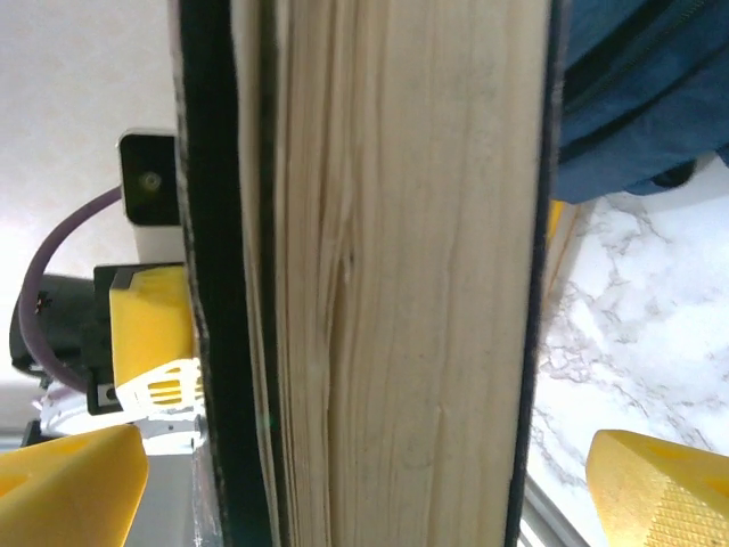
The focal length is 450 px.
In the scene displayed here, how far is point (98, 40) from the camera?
0.631m

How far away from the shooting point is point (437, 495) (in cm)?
6.9

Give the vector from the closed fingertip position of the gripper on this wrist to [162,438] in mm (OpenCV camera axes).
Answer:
(-217, 137, 385)

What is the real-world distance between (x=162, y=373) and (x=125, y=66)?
67.6 cm

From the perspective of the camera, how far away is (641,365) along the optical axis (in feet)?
0.934

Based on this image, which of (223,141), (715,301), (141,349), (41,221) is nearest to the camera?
(223,141)

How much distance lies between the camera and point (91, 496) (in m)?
0.077

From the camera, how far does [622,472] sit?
3.21 inches

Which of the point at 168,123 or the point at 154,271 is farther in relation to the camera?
the point at 168,123

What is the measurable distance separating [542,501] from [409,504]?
0.346 meters

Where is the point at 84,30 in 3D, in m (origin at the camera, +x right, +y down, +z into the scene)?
(-0.392, -0.346, 0.622)

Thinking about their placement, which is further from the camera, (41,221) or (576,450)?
(41,221)

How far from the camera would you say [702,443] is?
24.5cm

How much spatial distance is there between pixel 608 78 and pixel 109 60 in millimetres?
671

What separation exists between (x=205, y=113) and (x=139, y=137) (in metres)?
0.157

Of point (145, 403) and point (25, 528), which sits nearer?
point (25, 528)

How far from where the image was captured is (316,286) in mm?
62

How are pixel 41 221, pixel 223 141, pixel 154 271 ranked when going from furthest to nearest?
1. pixel 41 221
2. pixel 154 271
3. pixel 223 141

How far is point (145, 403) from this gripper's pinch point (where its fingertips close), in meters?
0.102

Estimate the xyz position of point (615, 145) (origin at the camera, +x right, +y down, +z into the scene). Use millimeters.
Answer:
(144, -75, 254)

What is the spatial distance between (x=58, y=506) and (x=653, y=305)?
315 millimetres

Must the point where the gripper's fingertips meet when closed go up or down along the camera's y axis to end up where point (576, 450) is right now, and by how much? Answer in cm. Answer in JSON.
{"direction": "down", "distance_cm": 9.1}

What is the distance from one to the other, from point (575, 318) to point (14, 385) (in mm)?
880

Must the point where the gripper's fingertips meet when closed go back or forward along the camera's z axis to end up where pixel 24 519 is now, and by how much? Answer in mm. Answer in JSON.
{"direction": "back", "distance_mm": 30}

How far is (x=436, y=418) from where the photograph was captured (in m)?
0.066

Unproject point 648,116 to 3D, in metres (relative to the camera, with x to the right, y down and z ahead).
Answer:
(0.151, -0.085, 0.235)

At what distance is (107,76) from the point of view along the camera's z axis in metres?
0.647
